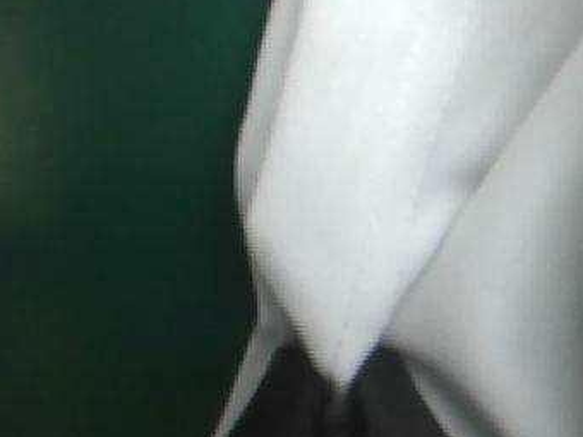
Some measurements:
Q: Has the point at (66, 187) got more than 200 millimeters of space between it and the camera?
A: no
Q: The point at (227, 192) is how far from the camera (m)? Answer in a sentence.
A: The camera sees the point at (227, 192) at a depth of 0.108 meters.
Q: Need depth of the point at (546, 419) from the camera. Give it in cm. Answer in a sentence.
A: The distance between the lens and the point at (546, 419) is 11.5 centimeters.
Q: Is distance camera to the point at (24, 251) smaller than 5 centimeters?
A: no
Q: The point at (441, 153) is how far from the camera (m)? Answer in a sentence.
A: The range from the camera to the point at (441, 153) is 0.110 meters.
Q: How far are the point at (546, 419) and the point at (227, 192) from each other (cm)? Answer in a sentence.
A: The Euclidean distance from the point at (546, 419) to the point at (227, 192) measures 5.3 centimeters.
